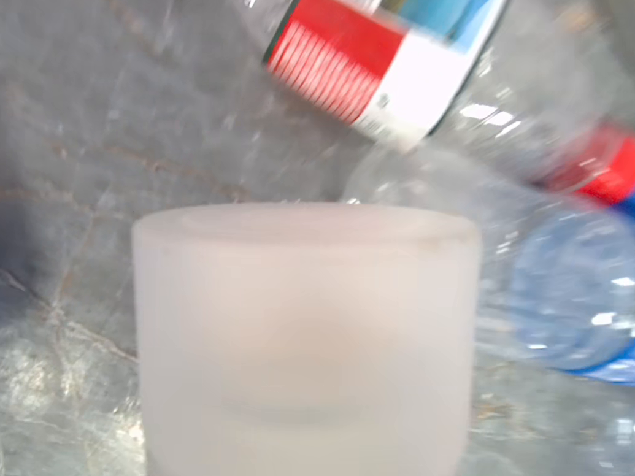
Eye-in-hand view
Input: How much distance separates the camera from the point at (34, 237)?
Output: It's 0.148 m away.
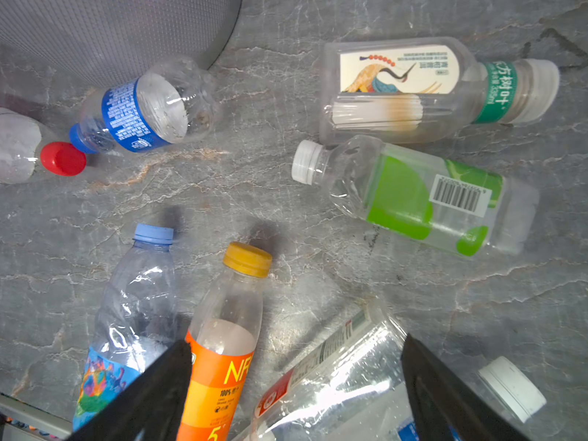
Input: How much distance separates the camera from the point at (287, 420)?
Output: It's 0.177 m away.
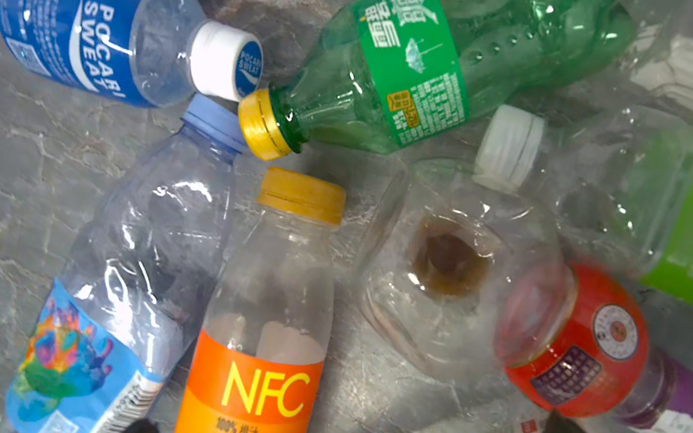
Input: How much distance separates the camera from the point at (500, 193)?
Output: It's 0.168 m away.
